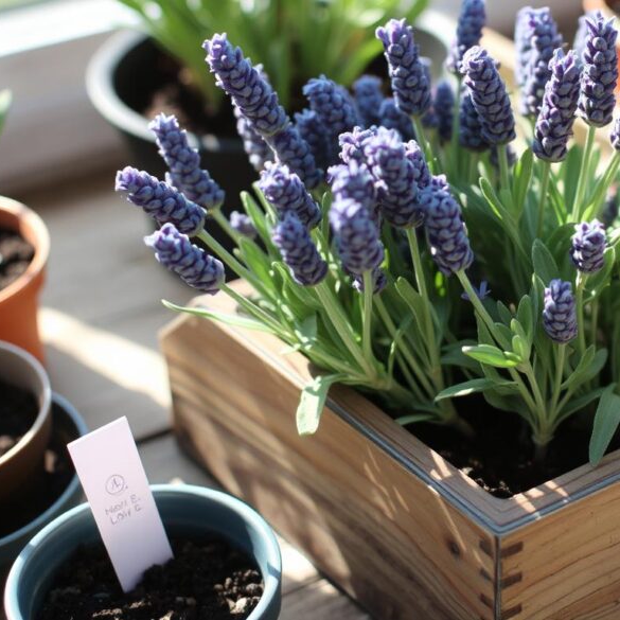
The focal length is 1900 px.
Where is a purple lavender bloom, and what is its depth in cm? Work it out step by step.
Pixel: (598, 70)
Endpoints: (596, 126), (600, 13)
Size in the image = √((600 - 596)² + (126 - 13)²) = 113 px
Actual size ≈ 4.8 cm
Depth = focal length × actual size / size in the image = 1900 × 4.8 / 113 = 80.7 cm
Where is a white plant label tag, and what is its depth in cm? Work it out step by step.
Pixel: (121, 500)
Endpoints: (99, 429), (142, 577)
Size in the image = √((142 - 99)² + (577 - 429)²) = 154 px
Actual size ≈ 6.9 cm
Depth = focal length × actual size / size in the image = 1900 × 6.9 / 154 = 85.1 cm
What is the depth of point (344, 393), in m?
0.900
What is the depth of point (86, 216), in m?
1.261
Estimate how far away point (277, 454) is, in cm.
94.8
